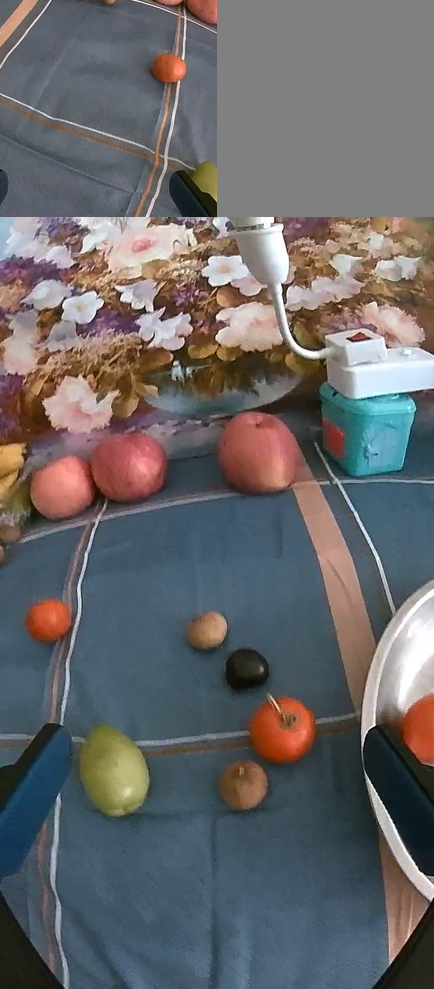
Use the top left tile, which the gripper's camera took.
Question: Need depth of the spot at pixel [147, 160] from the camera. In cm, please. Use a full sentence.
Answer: The estimated depth of the spot at pixel [147, 160] from the camera is 17.2 cm.

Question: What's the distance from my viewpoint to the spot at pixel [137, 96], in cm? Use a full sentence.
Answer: Seen from the camera, the spot at pixel [137, 96] lies at a depth of 19.8 cm.

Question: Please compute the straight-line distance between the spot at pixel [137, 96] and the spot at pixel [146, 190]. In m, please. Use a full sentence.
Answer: The segment joining the spot at pixel [137, 96] and the spot at pixel [146, 190] has a length of 0.093 m.

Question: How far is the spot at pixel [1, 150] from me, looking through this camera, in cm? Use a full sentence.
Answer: The spot at pixel [1, 150] appears at a camera distance of 15.8 cm.

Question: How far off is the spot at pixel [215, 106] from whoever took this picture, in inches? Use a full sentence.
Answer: Looking through the camera, the spot at pixel [215, 106] is about 8.1 in away.

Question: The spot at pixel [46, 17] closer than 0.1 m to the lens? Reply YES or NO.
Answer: NO

